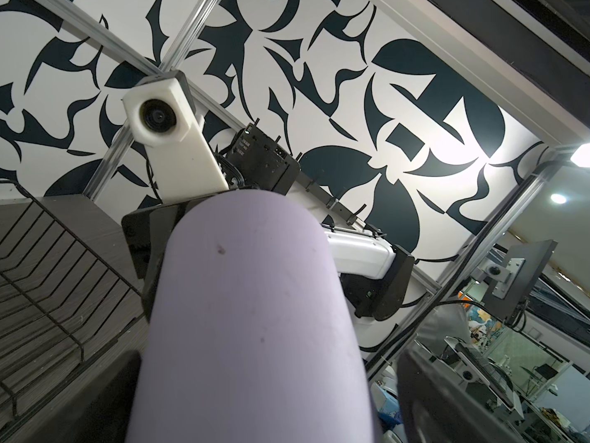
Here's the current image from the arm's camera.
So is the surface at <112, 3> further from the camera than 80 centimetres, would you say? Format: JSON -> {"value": false}
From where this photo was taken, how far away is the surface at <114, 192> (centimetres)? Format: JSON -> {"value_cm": 84.7}
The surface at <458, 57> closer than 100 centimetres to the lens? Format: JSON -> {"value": true}
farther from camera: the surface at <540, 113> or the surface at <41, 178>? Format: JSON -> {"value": "surface at <540, 113>"}
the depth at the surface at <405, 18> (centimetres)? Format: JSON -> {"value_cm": 76.1}
